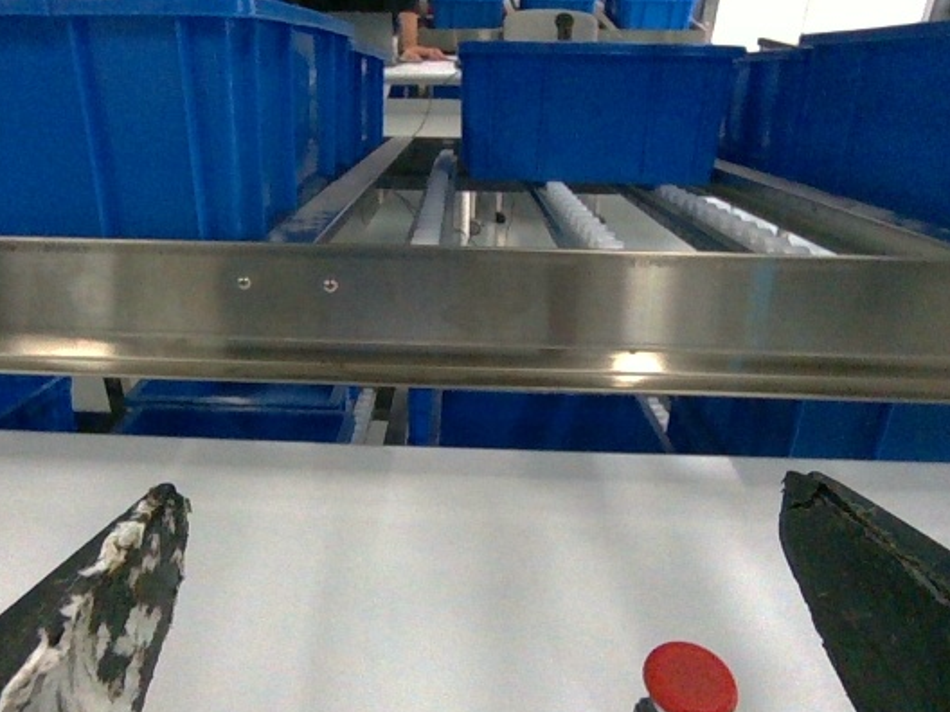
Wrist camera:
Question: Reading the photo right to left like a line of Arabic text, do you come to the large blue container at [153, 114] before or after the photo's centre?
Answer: After.

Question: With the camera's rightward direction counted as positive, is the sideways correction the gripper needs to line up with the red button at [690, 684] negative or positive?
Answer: Positive.

